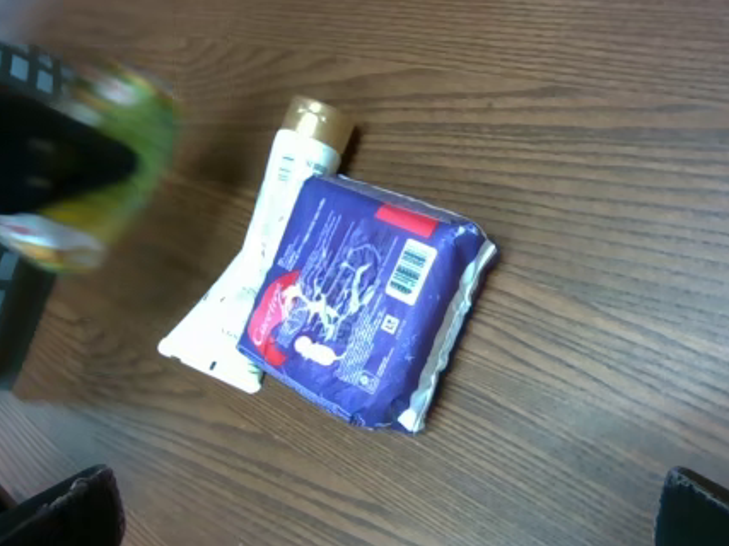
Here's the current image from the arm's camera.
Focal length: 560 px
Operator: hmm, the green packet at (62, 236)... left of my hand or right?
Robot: Left, judging by the image.
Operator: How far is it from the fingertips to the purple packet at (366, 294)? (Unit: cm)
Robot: About 22.0 cm from the purple packet at (366, 294).
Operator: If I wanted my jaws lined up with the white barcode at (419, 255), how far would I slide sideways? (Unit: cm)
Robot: It comes to 1.7 cm to the right.
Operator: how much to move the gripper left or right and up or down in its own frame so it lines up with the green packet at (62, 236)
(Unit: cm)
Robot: To center the green packet at (62, 236) on the tool axis, the gripper moves 18.7 cm to the left and 3.0 cm down.
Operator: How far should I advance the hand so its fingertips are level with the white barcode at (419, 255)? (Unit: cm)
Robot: It's 21.0 cm.
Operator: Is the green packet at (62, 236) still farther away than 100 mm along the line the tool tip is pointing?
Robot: yes
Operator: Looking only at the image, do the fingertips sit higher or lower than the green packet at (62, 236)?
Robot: The fingertips are lower in the image.
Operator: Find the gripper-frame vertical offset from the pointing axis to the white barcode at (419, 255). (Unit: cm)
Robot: The up/down move of the end effector in its own frame that lines it up with the white barcode at (419, 255) is 3.4 cm down.
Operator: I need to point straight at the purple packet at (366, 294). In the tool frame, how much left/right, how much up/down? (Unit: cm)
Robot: It's 1.2 cm to the left and 5.8 cm down.
